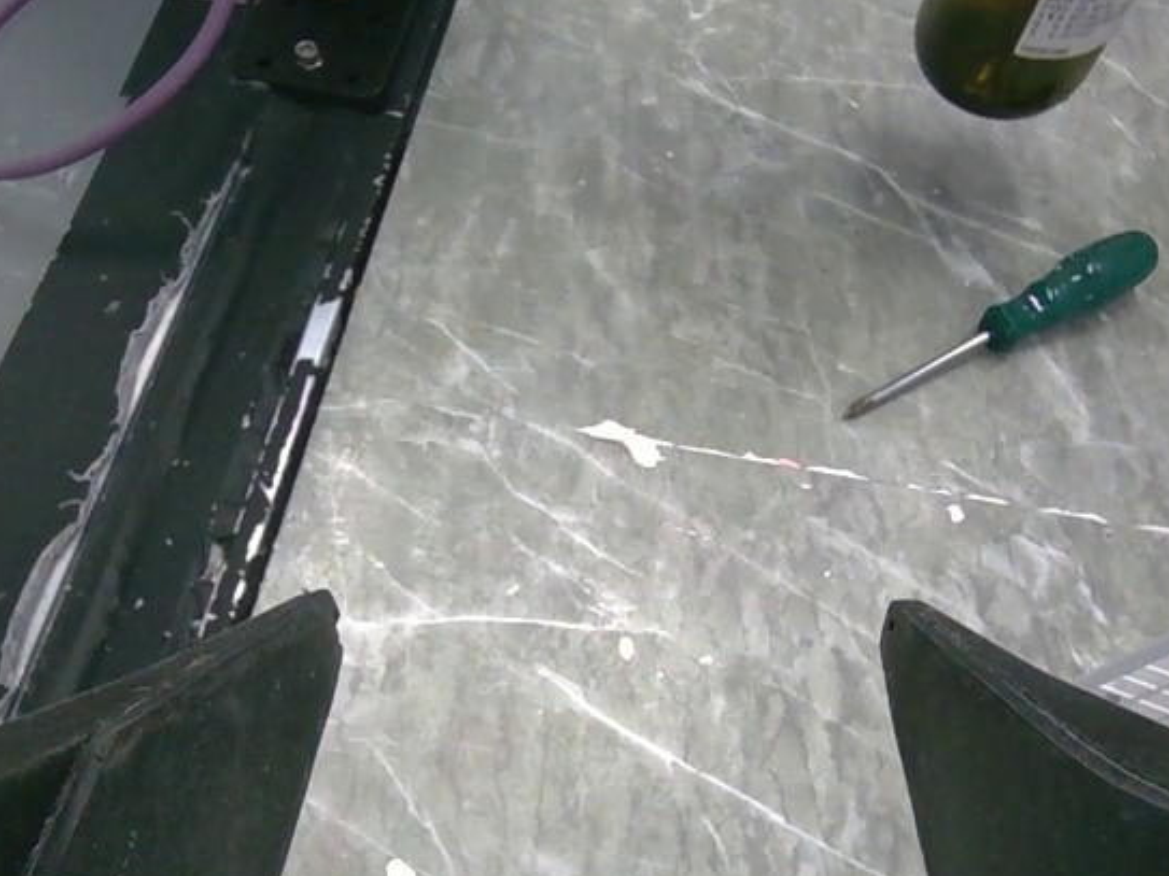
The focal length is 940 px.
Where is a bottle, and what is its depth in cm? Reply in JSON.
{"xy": [1008, 46], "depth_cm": 34.5}
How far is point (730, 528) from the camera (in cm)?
36.1
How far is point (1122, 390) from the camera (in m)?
0.402
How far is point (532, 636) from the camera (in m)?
0.337
